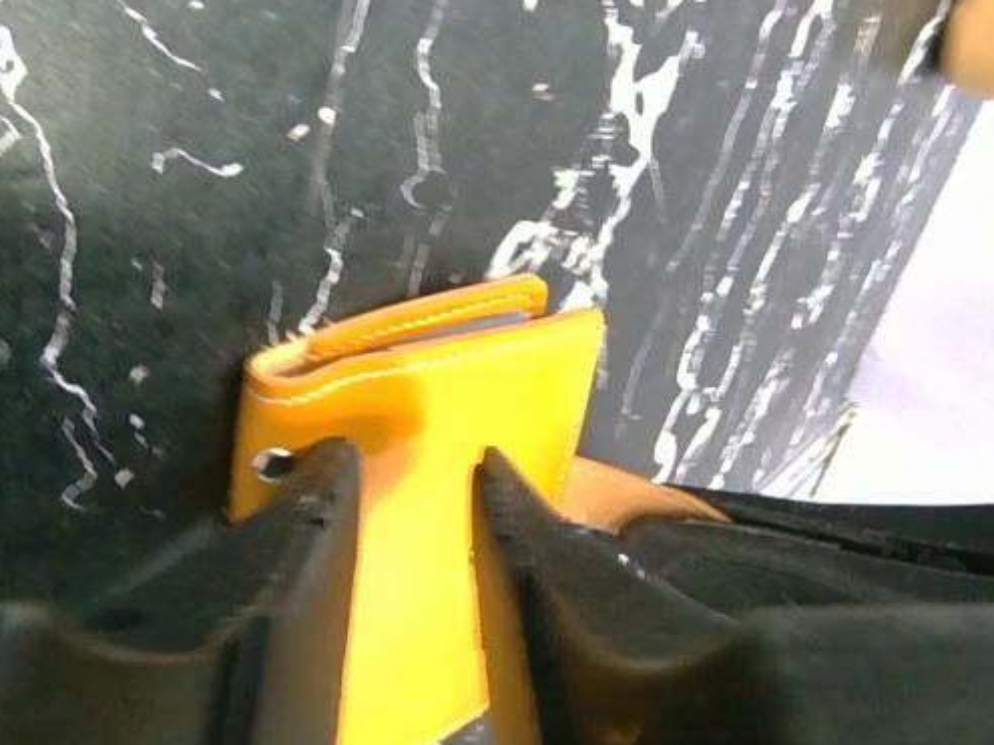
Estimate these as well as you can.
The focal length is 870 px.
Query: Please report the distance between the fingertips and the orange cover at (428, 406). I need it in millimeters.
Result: 9 mm.
